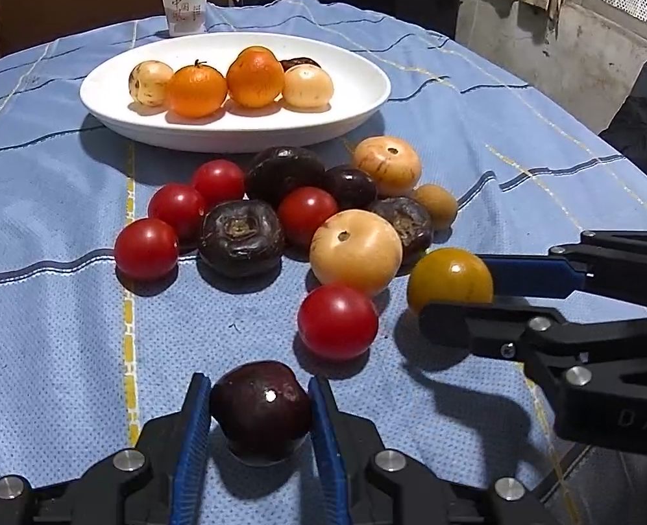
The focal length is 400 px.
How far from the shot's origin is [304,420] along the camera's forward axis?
0.357 ft

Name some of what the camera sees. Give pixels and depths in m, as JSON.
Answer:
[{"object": "dark red plum", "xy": [262, 406], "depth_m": 0.104}, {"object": "paper cup", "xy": [184, 9], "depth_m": 0.460}, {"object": "white plate", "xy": [355, 74], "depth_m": 0.349}]

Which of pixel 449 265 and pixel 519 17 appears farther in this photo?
pixel 519 17

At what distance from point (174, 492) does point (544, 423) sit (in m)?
0.146

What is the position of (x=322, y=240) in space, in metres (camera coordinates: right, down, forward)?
(0.000, -0.010, 0.175)

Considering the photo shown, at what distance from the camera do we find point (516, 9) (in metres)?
1.305

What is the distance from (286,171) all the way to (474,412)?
139 millimetres

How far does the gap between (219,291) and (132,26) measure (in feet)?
2.028

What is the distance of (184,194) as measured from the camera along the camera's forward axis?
0.615 ft

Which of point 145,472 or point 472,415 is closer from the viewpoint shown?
point 145,472

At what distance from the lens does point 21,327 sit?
5.67 inches

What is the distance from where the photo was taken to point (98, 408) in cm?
12.7

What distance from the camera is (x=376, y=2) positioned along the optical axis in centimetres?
135.0

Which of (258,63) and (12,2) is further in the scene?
(12,2)

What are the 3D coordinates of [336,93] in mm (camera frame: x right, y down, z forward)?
(16, -154, 342)

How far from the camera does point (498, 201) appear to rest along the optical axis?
9.52 inches

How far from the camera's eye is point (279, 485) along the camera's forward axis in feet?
0.395

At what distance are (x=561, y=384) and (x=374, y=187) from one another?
15.1 cm
